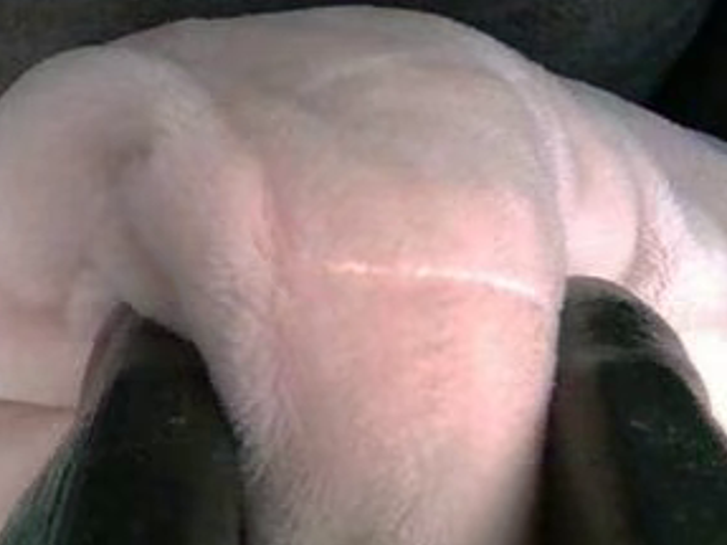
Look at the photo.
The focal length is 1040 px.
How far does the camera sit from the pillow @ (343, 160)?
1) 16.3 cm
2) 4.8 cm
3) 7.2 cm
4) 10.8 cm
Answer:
3
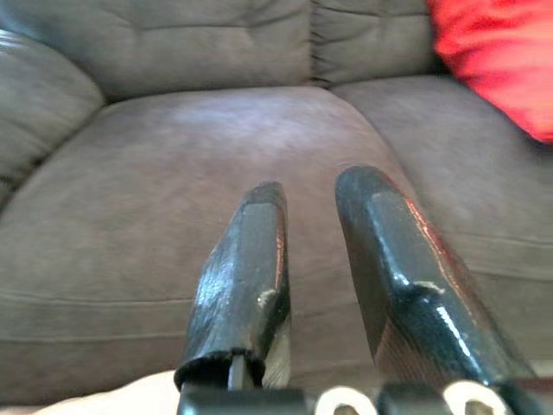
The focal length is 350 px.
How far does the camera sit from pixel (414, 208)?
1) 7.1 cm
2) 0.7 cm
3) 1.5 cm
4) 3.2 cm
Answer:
1
